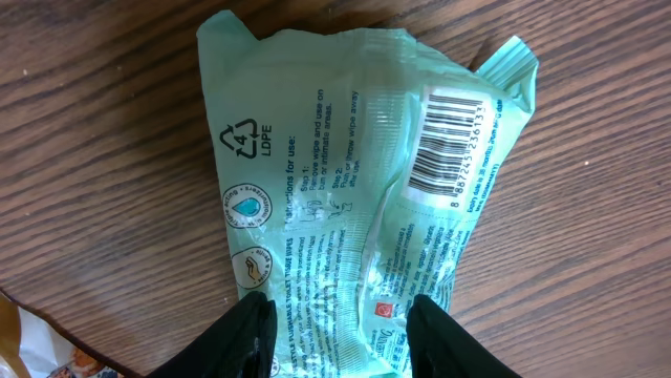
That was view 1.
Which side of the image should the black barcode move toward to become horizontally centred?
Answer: Left.
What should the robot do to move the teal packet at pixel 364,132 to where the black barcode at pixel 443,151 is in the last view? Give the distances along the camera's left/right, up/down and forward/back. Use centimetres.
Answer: 2 centimeters right, 0 centimeters down, 0 centimeters forward.
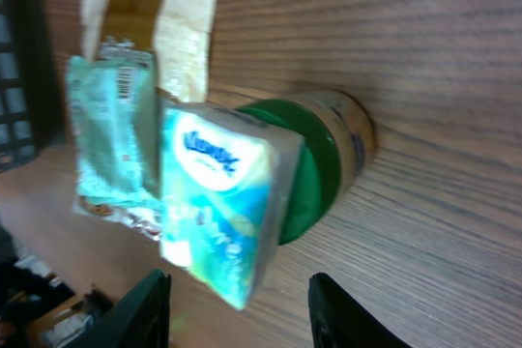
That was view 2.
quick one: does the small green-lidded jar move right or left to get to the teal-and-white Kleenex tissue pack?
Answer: Left.
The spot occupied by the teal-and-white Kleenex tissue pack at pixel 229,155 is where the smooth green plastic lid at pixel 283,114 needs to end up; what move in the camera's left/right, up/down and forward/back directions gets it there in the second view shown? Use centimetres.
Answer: 2 centimeters left, 2 centimeters down, 2 centimeters back.
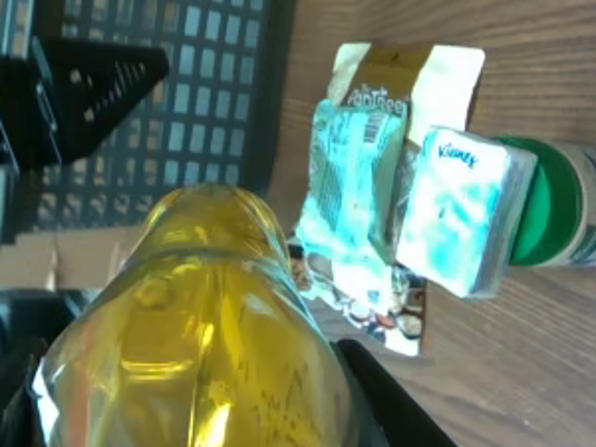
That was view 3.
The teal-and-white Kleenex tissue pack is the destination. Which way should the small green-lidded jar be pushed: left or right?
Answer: Left.
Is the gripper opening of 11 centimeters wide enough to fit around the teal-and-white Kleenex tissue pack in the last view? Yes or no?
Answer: Yes.
